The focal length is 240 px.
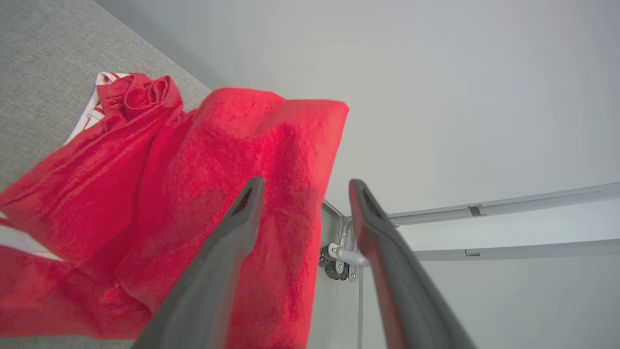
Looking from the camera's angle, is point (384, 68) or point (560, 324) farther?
point (560, 324)

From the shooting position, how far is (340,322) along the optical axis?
741 millimetres

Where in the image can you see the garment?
[218, 159]

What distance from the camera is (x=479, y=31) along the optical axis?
13.43 inches

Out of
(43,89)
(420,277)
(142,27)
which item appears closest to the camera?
(420,277)

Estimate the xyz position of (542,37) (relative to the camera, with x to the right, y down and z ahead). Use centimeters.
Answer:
(34.0, -19.5, 32.5)

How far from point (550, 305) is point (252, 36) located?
859 millimetres

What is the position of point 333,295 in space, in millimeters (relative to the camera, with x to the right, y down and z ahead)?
(77, 390, 739)

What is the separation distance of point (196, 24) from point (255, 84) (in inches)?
5.88

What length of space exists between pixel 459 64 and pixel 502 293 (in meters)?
0.572

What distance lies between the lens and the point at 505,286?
1.885ft

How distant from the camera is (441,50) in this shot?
0.376 metres

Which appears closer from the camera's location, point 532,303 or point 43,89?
point 43,89

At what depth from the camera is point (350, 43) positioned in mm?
409

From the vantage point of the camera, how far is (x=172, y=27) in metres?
0.433

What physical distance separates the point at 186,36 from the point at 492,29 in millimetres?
517

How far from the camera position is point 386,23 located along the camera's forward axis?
0.366 m

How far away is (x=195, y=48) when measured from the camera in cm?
46.5
